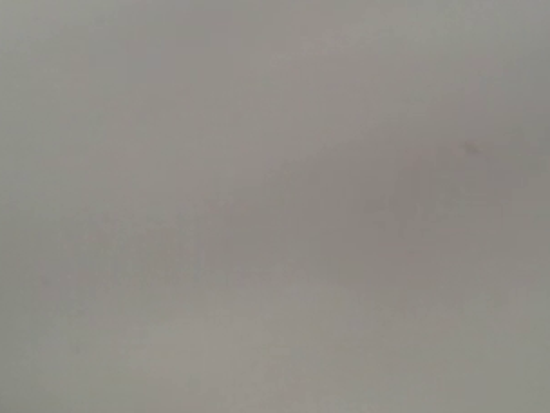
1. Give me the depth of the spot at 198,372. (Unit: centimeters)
29.4
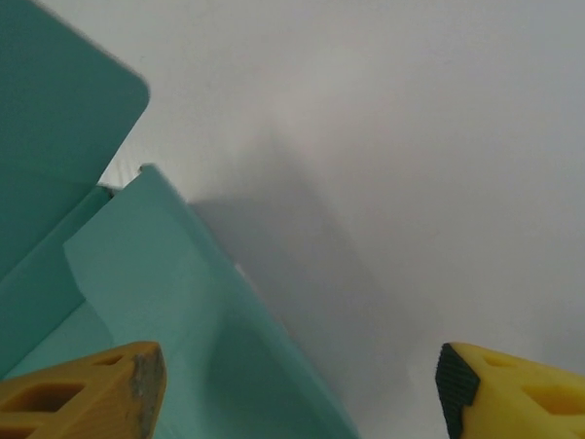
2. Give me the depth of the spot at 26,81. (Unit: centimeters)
7.6
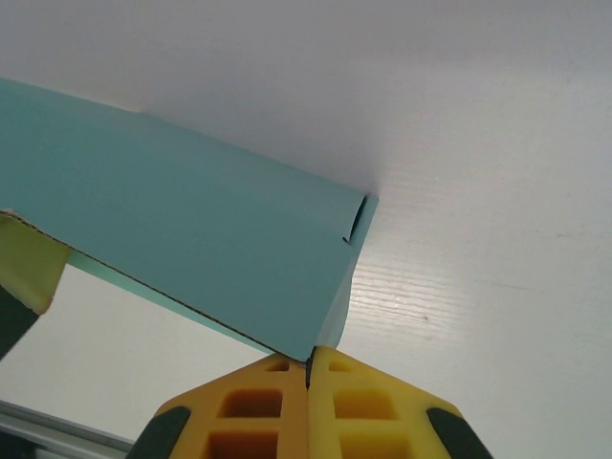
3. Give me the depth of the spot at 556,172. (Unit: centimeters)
17.8
